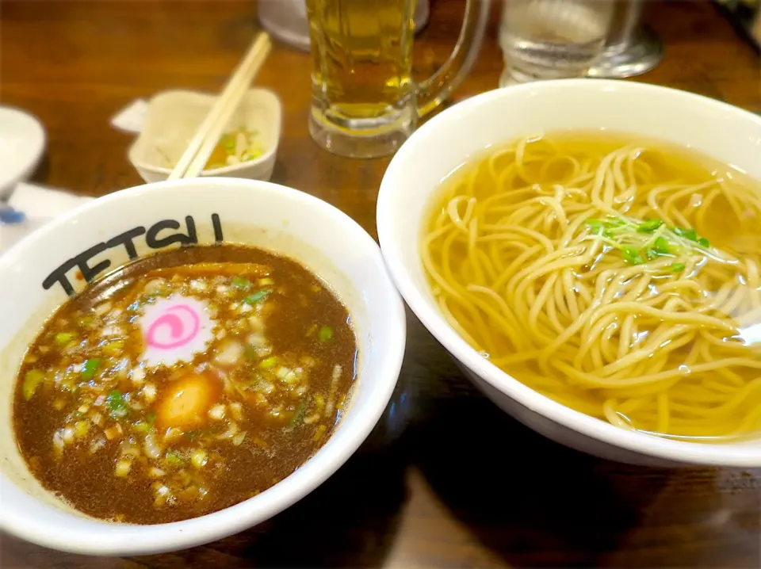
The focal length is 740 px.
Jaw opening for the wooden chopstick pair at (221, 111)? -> roughly 1.2 centimeters
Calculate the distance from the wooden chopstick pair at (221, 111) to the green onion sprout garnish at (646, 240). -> roughly 25.0 centimeters
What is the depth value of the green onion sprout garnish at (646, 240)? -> roughly 37.6 centimeters
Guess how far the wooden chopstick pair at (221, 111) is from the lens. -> roughly 43.8 centimeters
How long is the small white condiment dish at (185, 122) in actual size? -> roughly 9.2 centimeters
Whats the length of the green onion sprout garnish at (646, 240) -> roughly 6.3 centimeters
